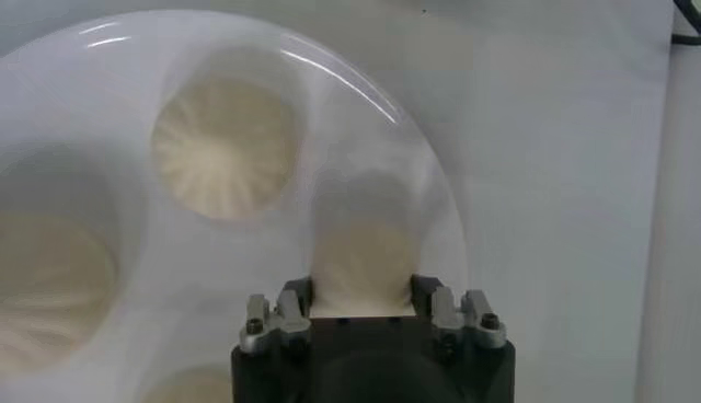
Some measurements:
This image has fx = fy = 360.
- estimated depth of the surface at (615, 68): 31.3 centimeters
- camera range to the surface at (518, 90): 28.8 centimeters
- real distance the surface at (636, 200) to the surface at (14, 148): 45.3 centimeters
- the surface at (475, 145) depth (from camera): 27.8 centimeters
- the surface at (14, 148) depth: 18.6 centimeters
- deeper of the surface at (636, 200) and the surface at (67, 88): the surface at (636, 200)
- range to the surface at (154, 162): 21.1 centimeters
